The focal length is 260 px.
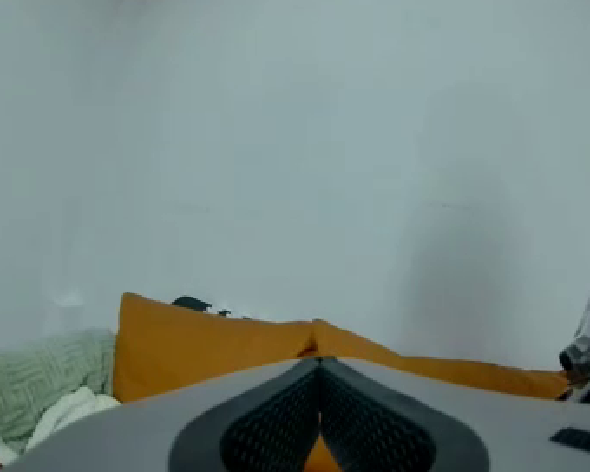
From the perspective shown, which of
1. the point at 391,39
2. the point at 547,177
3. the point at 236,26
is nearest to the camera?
the point at 547,177

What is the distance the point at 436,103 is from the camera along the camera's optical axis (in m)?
0.542

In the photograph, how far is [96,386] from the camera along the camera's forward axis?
0.473m

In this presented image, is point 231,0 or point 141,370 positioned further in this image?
point 231,0

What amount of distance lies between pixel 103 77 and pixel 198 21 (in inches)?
26.31

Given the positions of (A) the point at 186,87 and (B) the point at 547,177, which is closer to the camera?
(B) the point at 547,177

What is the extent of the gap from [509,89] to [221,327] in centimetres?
88.8

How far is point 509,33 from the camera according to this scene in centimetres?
46.5

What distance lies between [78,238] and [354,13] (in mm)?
1416

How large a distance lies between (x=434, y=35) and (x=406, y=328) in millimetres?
768

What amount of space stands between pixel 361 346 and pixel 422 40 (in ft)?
2.527

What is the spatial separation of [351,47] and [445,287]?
0.680 meters

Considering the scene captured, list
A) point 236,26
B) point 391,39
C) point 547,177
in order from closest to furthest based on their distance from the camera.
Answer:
point 547,177
point 391,39
point 236,26

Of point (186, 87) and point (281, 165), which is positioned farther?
point (186, 87)

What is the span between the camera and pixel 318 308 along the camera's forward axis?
63.1 centimetres

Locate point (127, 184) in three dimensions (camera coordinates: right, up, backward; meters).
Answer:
(-0.646, 0.194, -0.921)

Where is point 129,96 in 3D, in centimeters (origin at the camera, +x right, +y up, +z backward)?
(-73.8, 60.7, -98.2)

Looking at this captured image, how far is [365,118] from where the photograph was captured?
0.607m

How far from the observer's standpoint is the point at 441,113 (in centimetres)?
53.7

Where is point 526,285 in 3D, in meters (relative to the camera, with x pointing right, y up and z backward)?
(0.500, -0.111, -0.445)

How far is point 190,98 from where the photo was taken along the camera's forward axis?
83.6cm

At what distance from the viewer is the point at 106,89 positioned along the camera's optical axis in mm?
1070

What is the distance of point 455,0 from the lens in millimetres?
522
